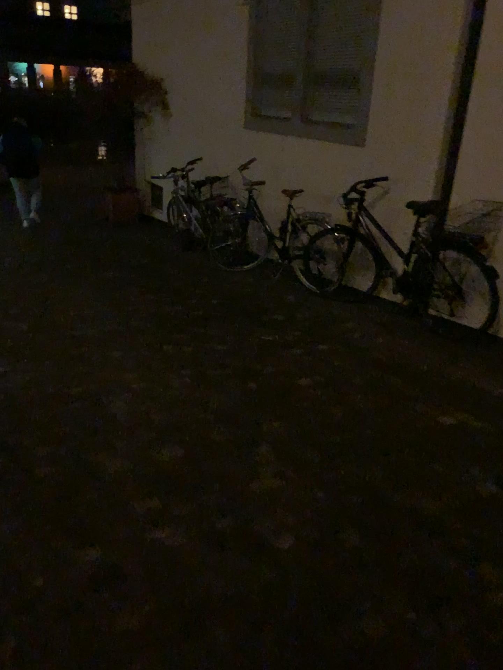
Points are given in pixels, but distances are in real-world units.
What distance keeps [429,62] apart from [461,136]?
62 centimetres

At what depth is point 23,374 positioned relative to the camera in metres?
3.13

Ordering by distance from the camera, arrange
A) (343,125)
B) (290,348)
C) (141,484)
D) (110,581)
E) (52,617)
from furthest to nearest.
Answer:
(343,125) > (290,348) > (141,484) > (110,581) > (52,617)

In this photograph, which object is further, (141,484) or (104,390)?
(104,390)

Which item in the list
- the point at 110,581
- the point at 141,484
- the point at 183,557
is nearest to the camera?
the point at 110,581

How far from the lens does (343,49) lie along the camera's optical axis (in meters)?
4.49

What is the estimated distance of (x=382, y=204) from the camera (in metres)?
4.51

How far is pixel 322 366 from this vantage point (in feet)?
11.3

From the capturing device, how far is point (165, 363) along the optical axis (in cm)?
338

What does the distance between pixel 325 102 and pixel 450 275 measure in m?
1.88

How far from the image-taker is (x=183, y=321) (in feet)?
13.7

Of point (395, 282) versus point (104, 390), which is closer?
point (104, 390)

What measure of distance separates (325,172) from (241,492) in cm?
353

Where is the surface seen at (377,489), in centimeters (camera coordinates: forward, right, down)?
(220, 50, 64)

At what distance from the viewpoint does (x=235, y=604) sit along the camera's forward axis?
1.63m

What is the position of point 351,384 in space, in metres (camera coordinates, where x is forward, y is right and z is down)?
(3.19, 0.58, 0.33)

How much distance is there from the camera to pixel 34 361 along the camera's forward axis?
10.9 feet

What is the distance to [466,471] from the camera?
2354 mm

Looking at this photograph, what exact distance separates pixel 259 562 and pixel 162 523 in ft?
1.27

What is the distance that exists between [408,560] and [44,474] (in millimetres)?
1418

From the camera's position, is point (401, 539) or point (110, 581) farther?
point (401, 539)

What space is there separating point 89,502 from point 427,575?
1.21 metres

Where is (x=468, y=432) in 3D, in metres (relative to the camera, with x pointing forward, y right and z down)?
(2.69, 1.06, 0.51)
